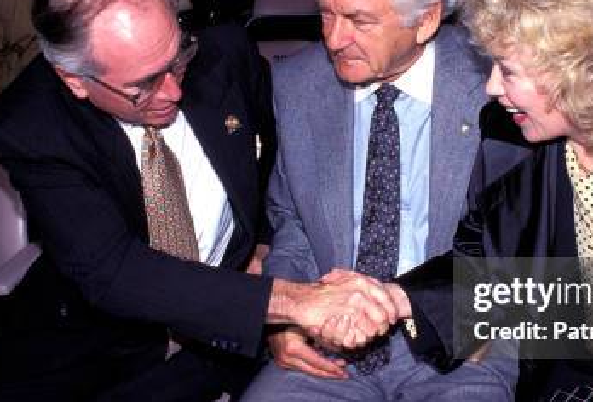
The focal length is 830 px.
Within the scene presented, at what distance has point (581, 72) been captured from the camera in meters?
1.62

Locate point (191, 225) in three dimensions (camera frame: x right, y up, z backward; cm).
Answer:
(-25, -6, -205)

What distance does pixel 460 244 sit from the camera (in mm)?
1917

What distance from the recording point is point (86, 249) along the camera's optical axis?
6.18 ft

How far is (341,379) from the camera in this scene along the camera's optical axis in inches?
76.5

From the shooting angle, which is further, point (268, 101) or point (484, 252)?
point (268, 101)

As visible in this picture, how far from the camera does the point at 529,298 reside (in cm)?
191

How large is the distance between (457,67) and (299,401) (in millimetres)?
893

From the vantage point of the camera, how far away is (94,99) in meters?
1.89

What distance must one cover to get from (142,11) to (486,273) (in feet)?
3.16

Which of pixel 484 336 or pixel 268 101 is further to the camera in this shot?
pixel 268 101

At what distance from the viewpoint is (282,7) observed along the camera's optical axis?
14.9 ft

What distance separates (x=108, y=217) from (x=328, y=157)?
0.54m

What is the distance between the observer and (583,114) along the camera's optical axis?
163cm

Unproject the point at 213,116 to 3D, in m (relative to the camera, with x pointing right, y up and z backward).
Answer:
(-0.20, 0.21, -2.07)

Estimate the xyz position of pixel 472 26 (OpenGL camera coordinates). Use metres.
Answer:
(0.38, 0.38, -1.78)

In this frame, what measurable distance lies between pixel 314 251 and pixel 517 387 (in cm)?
60

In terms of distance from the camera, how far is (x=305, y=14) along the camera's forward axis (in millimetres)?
4434

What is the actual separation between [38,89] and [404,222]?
3.01 ft

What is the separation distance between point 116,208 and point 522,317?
986mm
